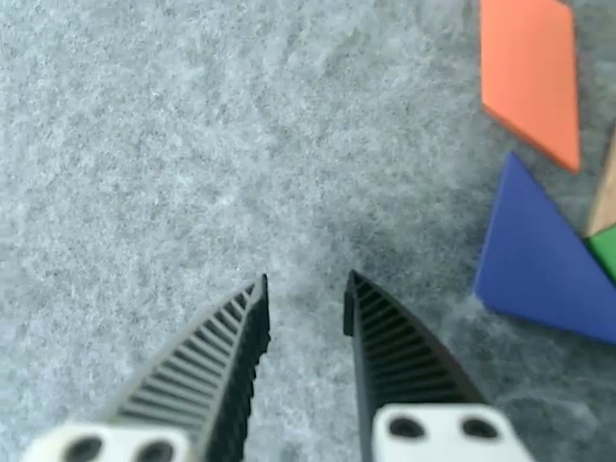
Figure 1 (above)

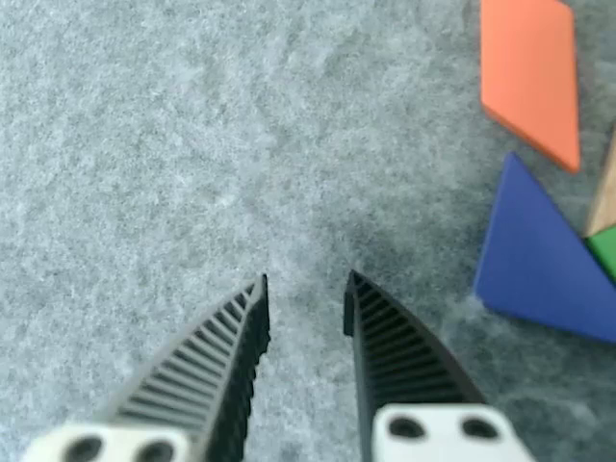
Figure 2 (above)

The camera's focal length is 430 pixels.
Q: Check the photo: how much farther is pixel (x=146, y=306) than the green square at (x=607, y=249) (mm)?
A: Pixel (x=146, y=306) is 62mm farther back.
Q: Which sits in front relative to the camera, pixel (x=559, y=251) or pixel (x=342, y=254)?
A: The closer one is pixel (x=559, y=251).
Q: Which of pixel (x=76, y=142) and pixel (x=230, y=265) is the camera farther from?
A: The farther one is pixel (x=76, y=142).
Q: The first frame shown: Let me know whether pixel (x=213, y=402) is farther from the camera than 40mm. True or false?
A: True.
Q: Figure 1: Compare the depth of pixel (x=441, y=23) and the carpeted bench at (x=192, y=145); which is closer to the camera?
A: Pixel (x=441, y=23) is in front.
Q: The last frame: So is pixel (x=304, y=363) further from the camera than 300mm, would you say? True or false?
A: False.
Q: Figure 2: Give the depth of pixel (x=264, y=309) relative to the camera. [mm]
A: Roughly 122mm from the viewpoint.
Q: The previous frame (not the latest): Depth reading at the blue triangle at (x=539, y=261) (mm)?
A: Around 121mm.
